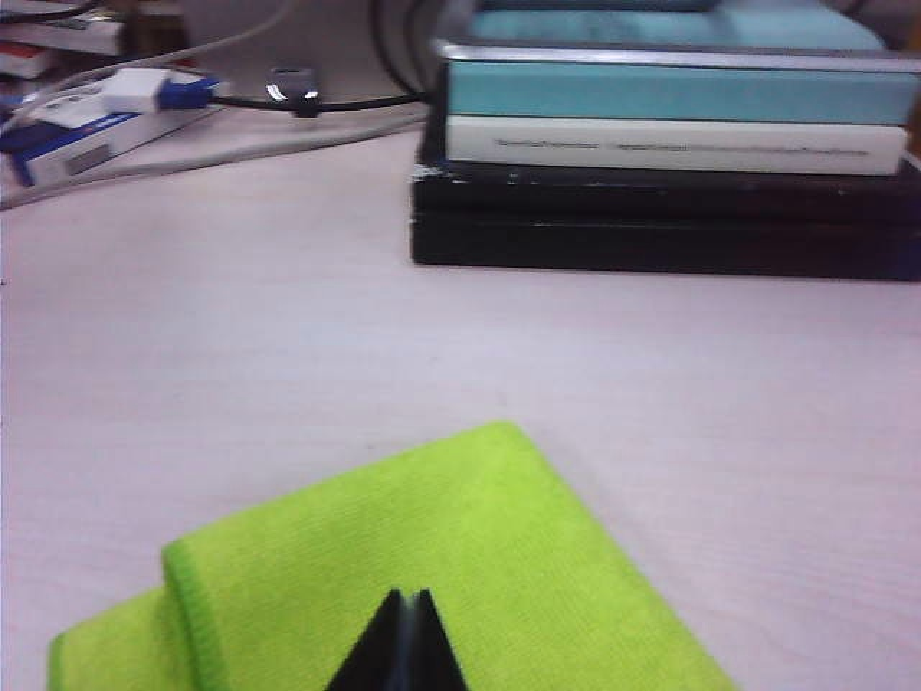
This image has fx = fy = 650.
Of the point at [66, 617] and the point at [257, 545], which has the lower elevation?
The point at [66, 617].
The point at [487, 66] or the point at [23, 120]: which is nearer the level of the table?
The point at [23, 120].
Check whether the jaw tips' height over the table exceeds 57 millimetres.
Yes.
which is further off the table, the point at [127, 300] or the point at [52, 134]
The point at [52, 134].
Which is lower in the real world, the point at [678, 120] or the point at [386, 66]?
The point at [386, 66].
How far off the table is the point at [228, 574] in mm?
Around 41 millimetres.
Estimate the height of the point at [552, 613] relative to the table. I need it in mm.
Around 20 millimetres.
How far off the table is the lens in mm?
Around 205 millimetres.
